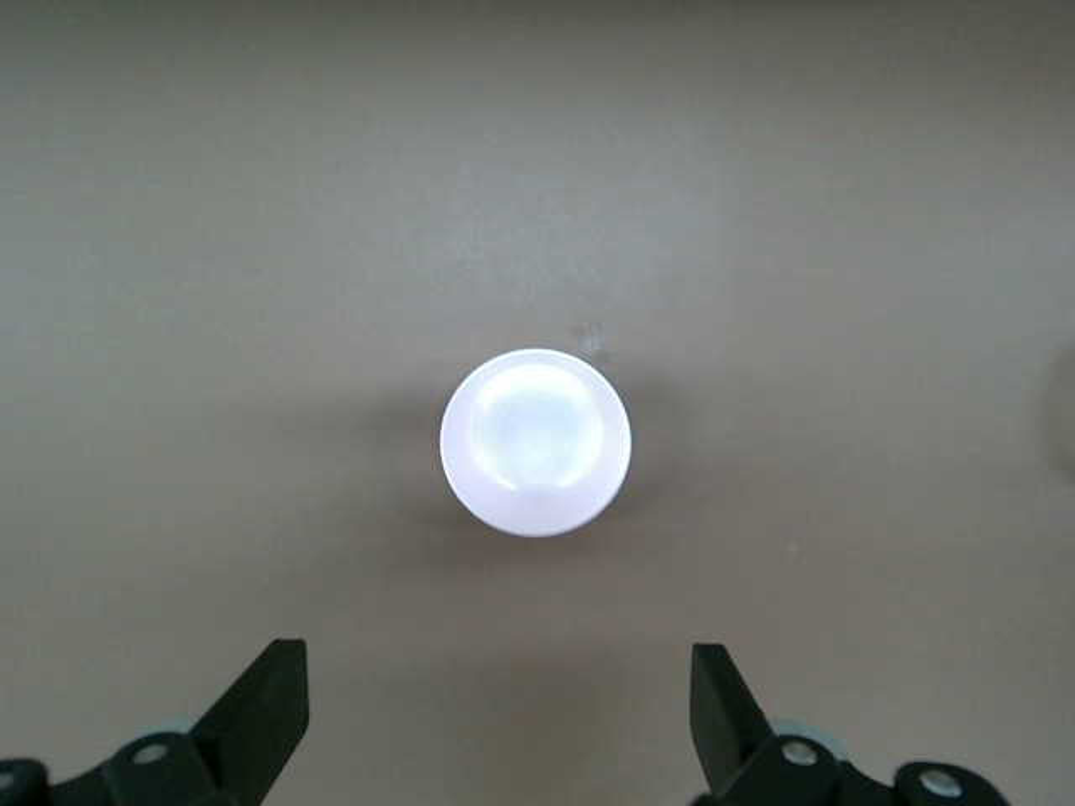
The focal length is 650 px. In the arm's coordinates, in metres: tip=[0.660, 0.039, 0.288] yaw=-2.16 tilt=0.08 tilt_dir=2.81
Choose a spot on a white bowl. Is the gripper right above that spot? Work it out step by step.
White bowl: at (534, 429)
Spot straight below the gripper: (519, 429)
Offset right in the picture ~ 0.011 m
Offset up in the picture ~ 0.000 m
Picture right, in the arm's axes = (cos(yaw), sin(yaw)) = (cos(-2.16), sin(-2.16)) = (-0.556, -0.831)
Picture up, in the arm's axes = (-sin(yaw), cos(yaw)) = (0.831, -0.556)
Move = offset right * picture right + offset up * picture up = 0.011 * (-0.556, -0.831) + 0.000 * (0.831, -0.556) = (-0.006, -0.009) m
Goal = tip + move = (0.660, 0.039) + (-0.006, -0.009) = (0.654, 0.030) m
Distance to move = sqrt((-0.006)**2 + (-0.009)**2) = 0.011 m
Lined up (within 0.02 m)? 0.011 < 0.02, so yes
